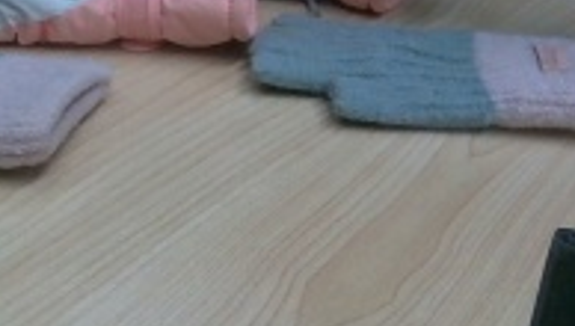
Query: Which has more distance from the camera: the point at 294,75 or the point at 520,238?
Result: point at 294,75
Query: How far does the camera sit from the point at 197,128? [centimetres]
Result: 26.4
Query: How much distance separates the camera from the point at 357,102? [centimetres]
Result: 28.1
